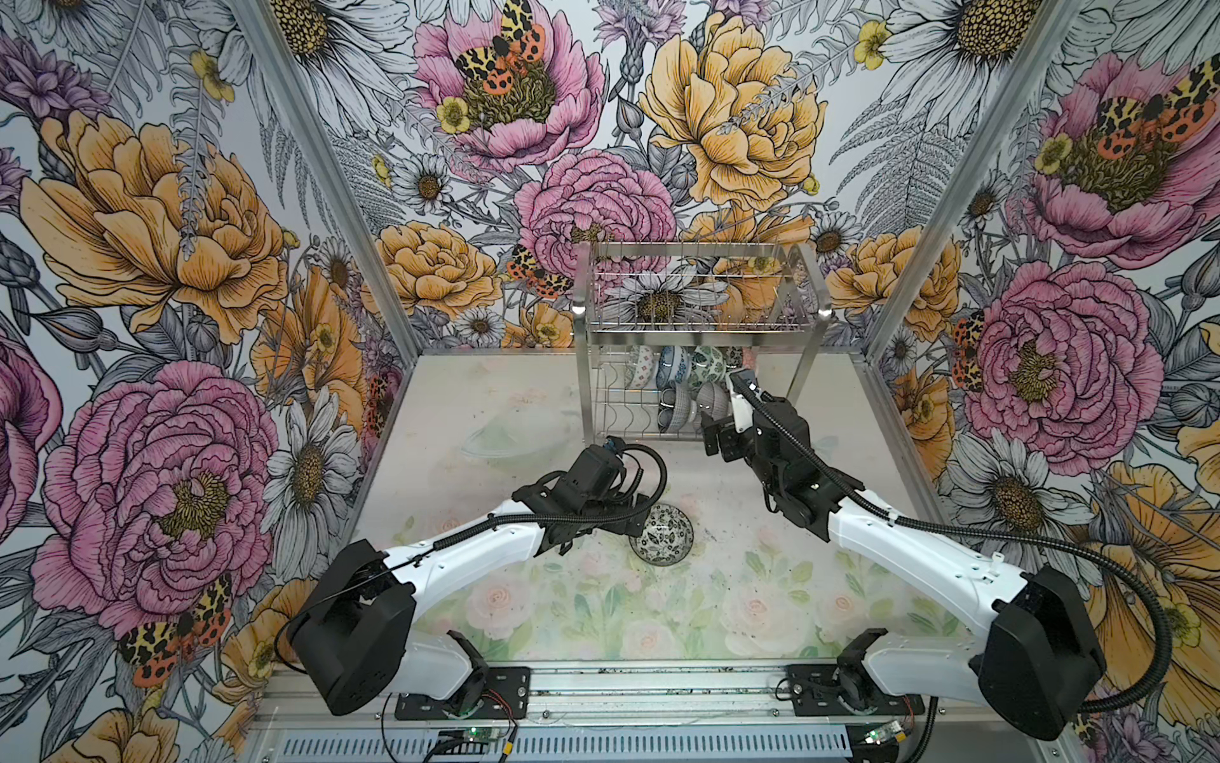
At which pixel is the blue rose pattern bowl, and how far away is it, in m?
(666, 358), 1.140 m
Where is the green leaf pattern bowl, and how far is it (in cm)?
(710, 365), 104.5 cm
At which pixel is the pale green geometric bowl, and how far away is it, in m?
(641, 355), 1.039 m
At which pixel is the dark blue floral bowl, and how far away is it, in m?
(666, 396), 1.061 m
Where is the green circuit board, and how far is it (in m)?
(473, 734), 0.715 m
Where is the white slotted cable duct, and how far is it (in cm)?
(288, 746), 71.0 cm
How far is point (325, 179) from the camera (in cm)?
88.0
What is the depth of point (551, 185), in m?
0.941
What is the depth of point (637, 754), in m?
0.708
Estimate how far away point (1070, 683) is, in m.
0.428
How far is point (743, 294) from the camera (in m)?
1.151
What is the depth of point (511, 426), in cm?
106.7
